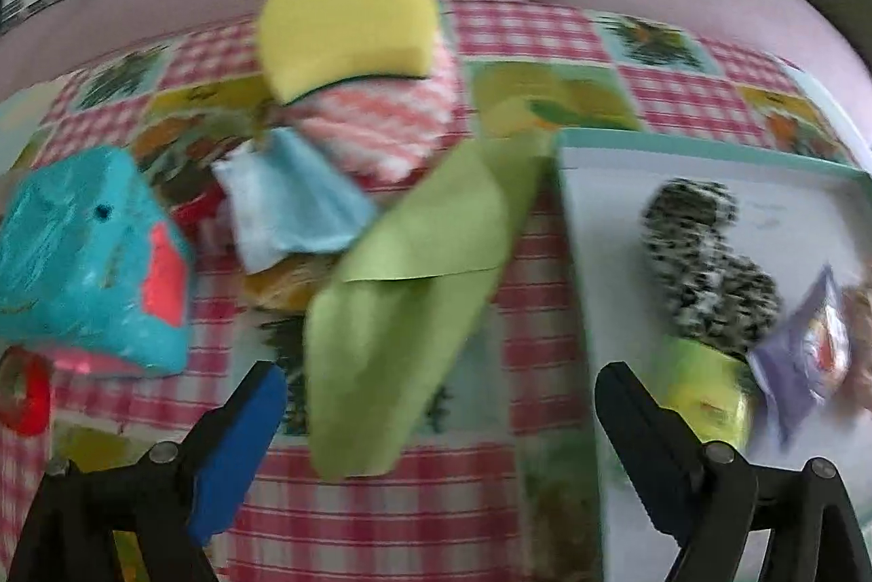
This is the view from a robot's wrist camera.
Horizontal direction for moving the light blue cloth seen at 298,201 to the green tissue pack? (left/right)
right
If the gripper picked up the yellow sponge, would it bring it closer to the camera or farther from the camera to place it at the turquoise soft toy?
closer
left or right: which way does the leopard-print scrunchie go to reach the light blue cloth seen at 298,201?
left
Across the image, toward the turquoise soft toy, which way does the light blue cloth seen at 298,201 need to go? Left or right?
left
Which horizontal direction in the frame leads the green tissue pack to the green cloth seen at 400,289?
left
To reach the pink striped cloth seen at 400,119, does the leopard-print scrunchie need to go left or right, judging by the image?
left
